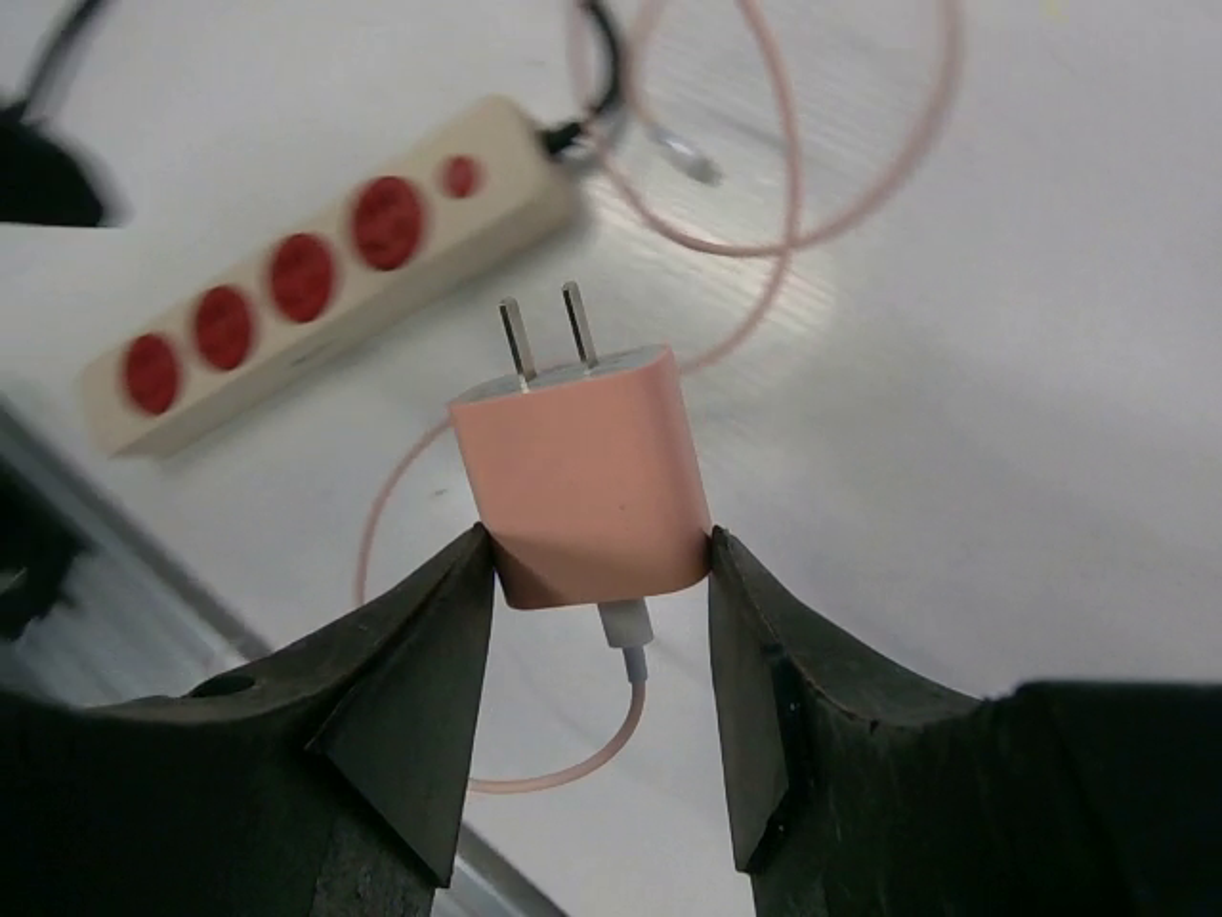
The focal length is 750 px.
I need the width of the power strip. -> 50 millimetres
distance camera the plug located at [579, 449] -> 133 millimetres
